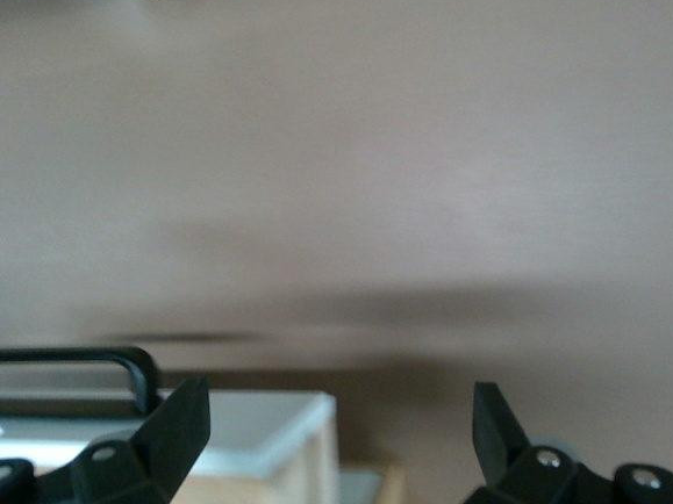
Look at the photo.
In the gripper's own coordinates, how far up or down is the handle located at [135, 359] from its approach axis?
Shift 40mm down.
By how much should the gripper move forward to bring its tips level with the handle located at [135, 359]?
That'd be 121mm.
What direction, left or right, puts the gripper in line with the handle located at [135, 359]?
The handle located at [135, 359]? left.
